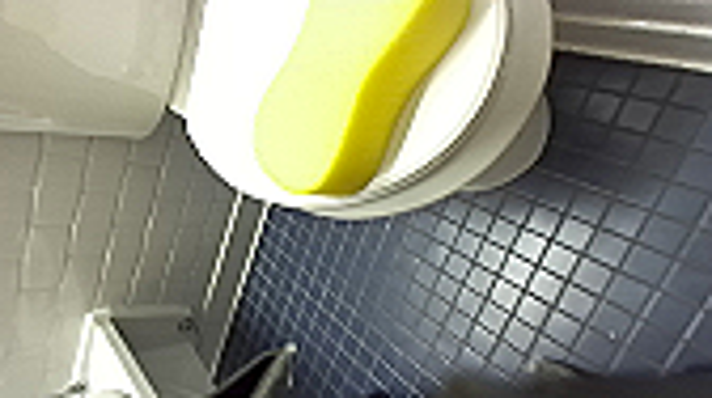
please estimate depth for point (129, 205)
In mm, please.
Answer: approximately 878 mm
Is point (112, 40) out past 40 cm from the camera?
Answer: yep
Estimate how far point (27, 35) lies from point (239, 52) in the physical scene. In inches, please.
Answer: approximately 10.1 in
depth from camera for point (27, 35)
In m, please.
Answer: approximately 0.455 m
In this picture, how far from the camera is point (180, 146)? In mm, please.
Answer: approximately 906 mm
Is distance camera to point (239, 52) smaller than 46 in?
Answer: yep
